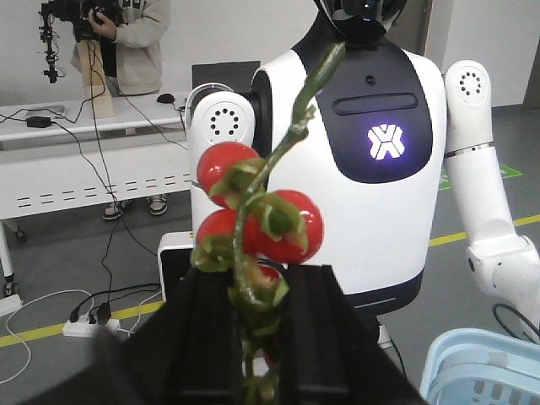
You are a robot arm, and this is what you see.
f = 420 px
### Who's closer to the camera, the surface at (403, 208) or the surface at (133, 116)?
surface at (403, 208)

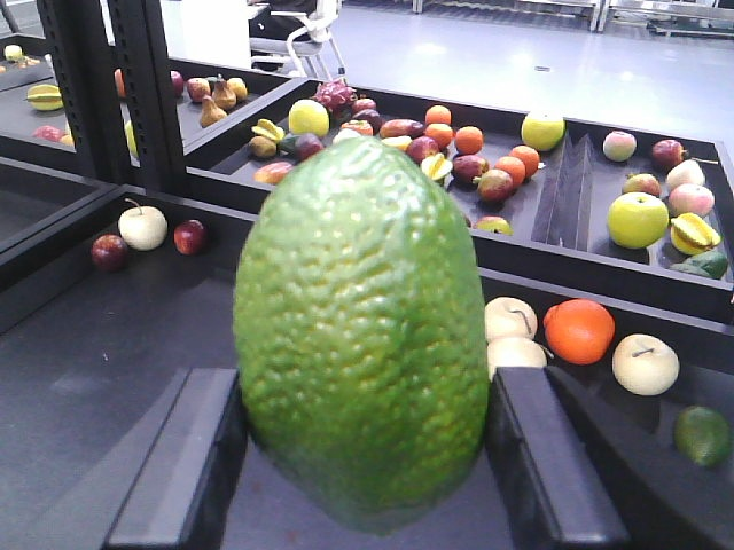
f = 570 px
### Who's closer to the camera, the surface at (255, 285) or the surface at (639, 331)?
surface at (255, 285)

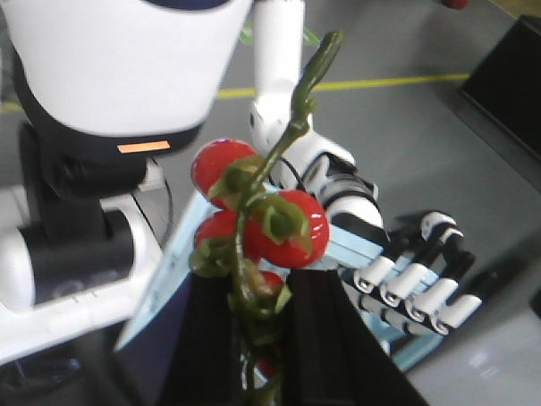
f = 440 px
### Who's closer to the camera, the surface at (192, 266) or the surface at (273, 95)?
surface at (192, 266)

